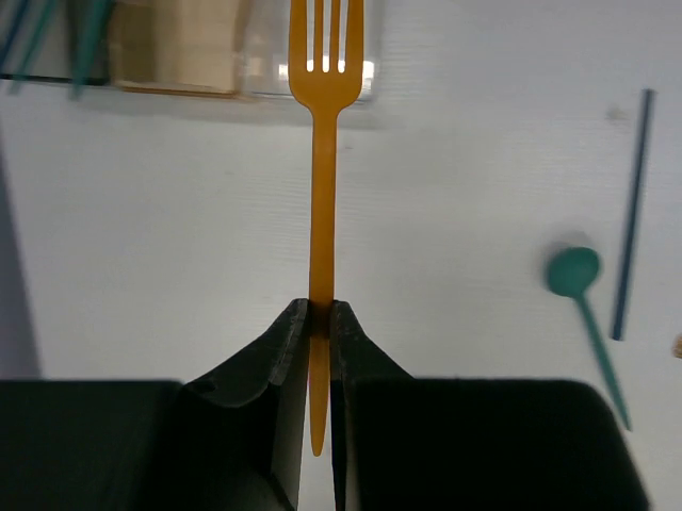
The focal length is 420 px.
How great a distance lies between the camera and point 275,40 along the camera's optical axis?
0.985 ft

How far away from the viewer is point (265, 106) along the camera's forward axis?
0.312m

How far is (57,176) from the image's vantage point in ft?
1.116

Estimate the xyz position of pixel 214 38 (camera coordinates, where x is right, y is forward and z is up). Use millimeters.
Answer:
(-90, 303, 164)

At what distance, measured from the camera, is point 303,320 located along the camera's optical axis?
12.3 cm

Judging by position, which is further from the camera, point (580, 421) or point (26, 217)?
point (26, 217)

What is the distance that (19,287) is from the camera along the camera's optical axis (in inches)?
14.50

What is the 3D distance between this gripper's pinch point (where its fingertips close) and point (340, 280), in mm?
191

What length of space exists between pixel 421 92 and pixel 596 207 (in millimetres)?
156

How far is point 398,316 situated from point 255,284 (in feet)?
0.397

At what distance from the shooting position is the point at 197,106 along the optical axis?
0.317 m

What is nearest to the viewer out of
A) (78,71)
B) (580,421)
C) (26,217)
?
(580,421)

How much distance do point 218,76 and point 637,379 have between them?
0.411 m

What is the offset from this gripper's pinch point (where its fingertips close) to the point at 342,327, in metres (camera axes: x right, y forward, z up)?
(0.007, -0.036, -0.001)

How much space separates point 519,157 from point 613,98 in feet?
0.239

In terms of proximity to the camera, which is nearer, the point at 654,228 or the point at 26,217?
the point at 654,228

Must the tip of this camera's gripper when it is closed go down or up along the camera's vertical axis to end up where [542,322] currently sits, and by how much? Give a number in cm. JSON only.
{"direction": "down", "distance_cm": 3.1}

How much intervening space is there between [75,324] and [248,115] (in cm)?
24.5

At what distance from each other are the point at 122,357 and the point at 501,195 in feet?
1.159

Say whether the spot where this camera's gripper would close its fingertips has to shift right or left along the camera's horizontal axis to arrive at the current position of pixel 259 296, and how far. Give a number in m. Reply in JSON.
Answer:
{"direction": "left", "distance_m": 0.059}

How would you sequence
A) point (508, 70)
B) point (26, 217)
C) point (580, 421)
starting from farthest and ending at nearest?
point (26, 217)
point (508, 70)
point (580, 421)

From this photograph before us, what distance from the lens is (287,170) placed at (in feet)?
1.058

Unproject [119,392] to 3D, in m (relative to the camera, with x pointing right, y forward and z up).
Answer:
(-0.018, 0.034, -0.011)

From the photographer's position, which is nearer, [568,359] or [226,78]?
[226,78]

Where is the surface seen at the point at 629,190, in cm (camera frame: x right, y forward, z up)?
(21.6, 30.4, 5.3)

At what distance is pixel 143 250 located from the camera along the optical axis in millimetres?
349

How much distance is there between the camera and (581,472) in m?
0.030
